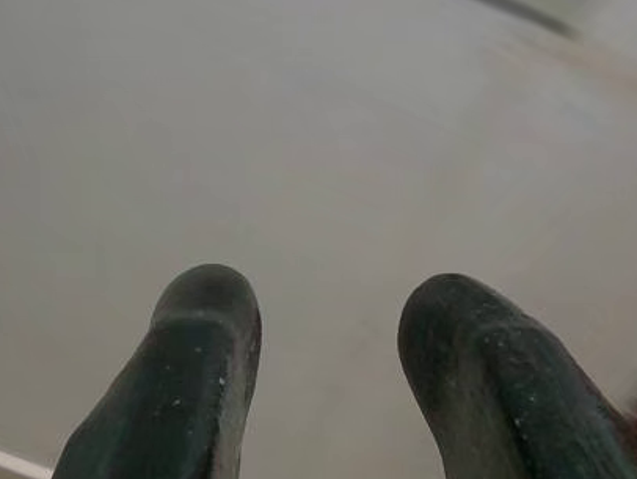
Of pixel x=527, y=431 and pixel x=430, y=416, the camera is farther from pixel x=430, y=416.
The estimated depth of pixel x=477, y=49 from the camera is 59.8 cm.
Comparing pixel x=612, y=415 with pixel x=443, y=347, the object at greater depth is pixel x=443, y=347.
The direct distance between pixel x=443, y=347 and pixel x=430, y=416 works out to 1.2 cm.
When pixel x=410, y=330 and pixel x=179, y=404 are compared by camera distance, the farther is pixel x=410, y=330.
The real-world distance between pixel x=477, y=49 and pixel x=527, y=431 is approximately 58.3 cm.
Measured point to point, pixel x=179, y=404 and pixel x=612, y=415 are 4.4 cm apart.
